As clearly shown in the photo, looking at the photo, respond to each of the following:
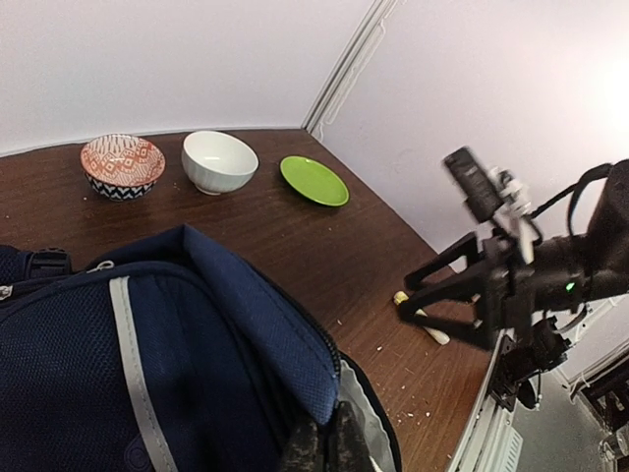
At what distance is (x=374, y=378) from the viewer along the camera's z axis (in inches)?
15.82

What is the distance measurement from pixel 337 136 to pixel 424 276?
2.260ft

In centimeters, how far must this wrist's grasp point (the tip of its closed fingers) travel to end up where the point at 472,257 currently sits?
22.4

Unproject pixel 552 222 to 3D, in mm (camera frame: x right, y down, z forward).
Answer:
(510, -52, 612)

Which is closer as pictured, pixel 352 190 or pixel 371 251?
pixel 371 251

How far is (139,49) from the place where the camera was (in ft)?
1.33

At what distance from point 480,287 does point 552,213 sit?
57.8 centimetres

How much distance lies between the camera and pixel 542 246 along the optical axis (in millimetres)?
213

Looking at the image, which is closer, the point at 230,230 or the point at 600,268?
the point at 600,268

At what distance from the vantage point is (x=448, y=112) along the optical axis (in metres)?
0.69

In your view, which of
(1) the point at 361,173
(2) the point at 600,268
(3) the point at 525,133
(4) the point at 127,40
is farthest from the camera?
(1) the point at 361,173

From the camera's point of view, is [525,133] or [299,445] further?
[525,133]

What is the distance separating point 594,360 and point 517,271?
72.5 cm

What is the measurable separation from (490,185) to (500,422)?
1.454ft

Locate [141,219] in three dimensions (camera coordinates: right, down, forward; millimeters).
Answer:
(-237, -35, 389)

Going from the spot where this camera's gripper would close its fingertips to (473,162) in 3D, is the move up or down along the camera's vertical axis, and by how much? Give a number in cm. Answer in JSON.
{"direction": "up", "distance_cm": 11.1}

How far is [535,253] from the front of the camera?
21.2cm

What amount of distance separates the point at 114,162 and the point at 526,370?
2.487 ft

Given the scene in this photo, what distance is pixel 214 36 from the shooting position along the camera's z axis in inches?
19.25

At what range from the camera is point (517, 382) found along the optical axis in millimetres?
511

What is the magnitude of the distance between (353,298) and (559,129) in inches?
22.28

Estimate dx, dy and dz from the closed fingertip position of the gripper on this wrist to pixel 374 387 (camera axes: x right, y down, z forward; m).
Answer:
(0.066, 0.128, 0.300)

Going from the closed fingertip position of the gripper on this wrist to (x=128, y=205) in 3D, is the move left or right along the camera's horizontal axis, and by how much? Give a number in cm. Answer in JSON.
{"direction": "left", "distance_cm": 26.4}

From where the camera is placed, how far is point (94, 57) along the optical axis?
358 millimetres

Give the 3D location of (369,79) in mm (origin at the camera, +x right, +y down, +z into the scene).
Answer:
(122, -436, 786)

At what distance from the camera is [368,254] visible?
59.1cm

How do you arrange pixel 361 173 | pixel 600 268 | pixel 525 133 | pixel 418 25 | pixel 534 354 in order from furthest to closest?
1. pixel 361 173
2. pixel 418 25
3. pixel 525 133
4. pixel 534 354
5. pixel 600 268
